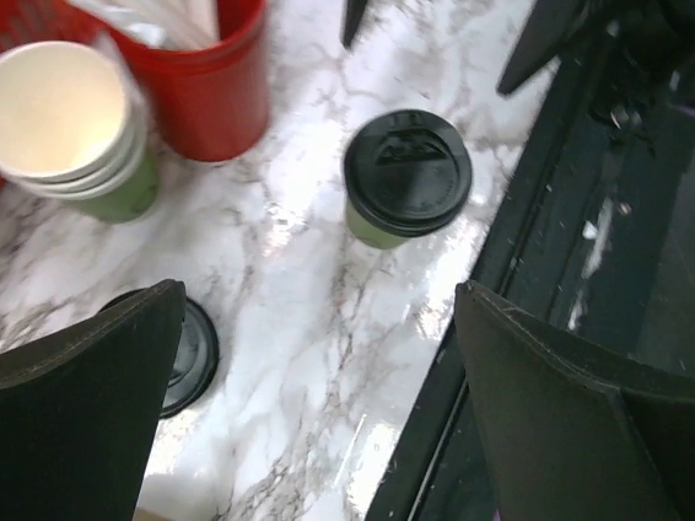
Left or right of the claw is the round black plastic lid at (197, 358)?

left

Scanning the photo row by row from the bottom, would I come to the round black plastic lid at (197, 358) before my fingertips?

yes

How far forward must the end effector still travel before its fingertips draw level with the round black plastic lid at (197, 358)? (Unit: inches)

3 inches

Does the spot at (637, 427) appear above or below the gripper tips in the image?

below

